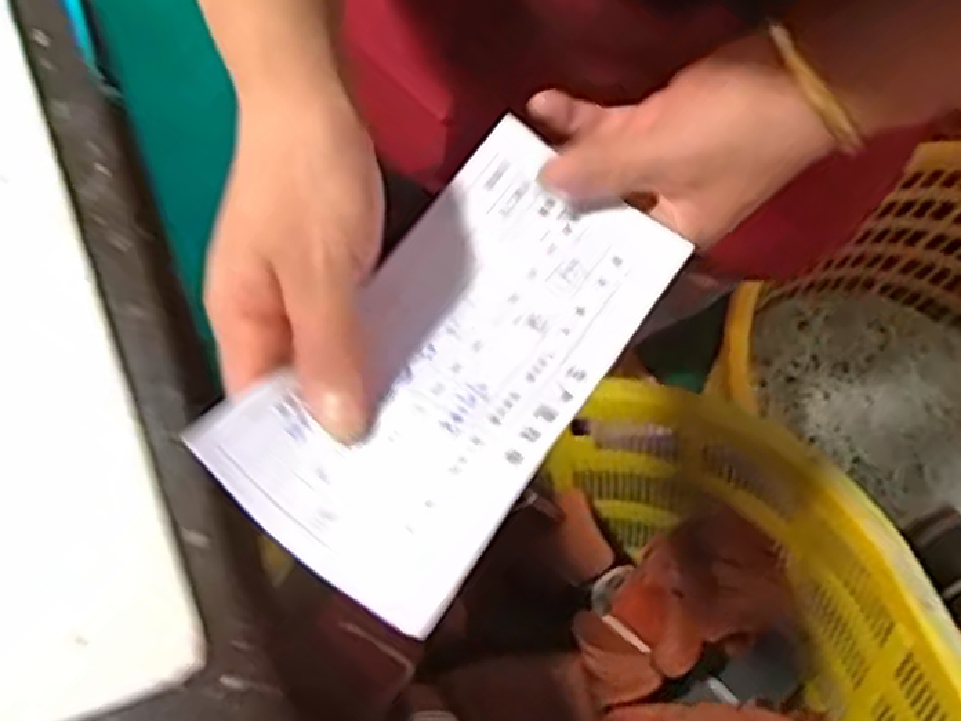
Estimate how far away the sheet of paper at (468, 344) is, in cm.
37.1
